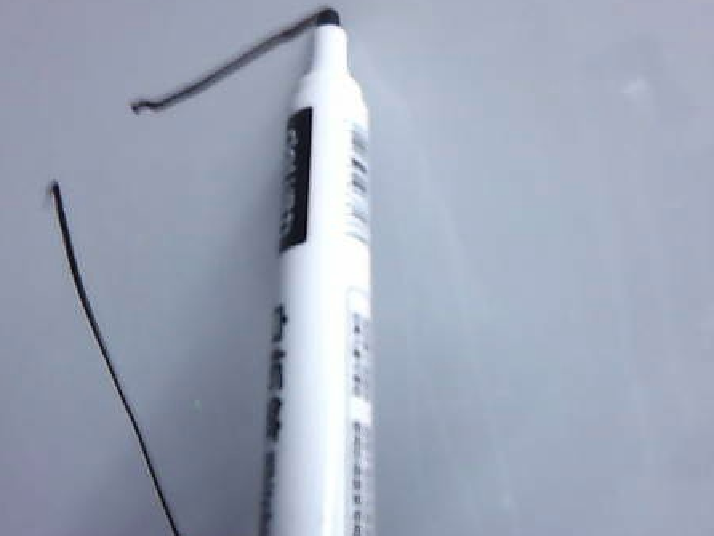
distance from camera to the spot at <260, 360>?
21.0cm.
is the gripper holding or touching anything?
can't tell, no gripper in view
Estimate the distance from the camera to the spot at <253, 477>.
20.6cm.
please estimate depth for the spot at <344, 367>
14.1cm.
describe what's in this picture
A white marker pen with a black tip and dark printing runs up from the bottom edge over a smooth grey surface, with two thin black lines to its left.
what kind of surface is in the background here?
It's a smooth, plain grey surface with a couple of black lines on it.
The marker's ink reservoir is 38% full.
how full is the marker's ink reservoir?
38% full
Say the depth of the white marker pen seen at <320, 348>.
14.2cm.
